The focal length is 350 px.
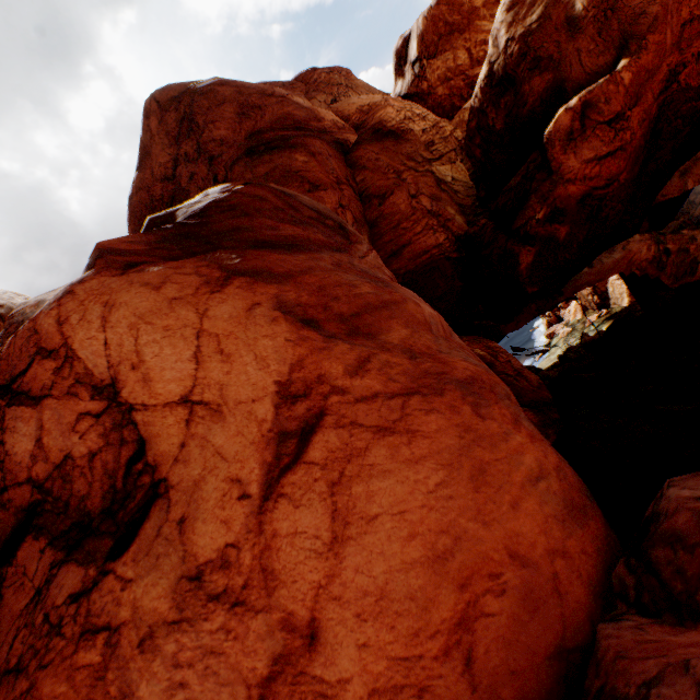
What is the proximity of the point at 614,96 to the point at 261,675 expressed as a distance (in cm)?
1980

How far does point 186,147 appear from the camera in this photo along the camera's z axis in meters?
23.6

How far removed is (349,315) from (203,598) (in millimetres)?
6200

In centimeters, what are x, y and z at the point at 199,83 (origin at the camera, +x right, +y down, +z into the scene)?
(-1082, -1915, 2517)

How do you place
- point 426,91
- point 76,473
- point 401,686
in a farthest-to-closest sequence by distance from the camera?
point 426,91 → point 76,473 → point 401,686

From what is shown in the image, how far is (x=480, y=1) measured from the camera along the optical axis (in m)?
25.3

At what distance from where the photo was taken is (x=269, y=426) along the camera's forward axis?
700 cm

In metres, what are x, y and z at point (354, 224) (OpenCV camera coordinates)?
(0.28, -7.20, 20.11)

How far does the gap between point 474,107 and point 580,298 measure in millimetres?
39166

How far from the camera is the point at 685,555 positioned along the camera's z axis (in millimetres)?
6027

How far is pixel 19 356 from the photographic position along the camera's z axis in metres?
8.06

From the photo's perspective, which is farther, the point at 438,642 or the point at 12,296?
the point at 12,296

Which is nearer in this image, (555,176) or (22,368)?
(22,368)

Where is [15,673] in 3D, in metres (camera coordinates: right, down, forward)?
(-5.21, 5.04, 5.46)

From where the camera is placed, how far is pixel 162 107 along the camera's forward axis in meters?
26.2

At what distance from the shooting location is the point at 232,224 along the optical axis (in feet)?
36.2

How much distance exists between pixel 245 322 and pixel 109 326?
116 inches

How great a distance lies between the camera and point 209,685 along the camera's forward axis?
494 cm

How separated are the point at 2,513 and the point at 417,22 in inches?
1535

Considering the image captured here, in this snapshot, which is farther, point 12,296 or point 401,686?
point 12,296

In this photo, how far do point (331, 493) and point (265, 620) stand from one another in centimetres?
205

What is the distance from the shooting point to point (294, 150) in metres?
19.4

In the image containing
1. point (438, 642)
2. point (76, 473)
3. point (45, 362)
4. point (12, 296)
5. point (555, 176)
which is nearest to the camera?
point (438, 642)
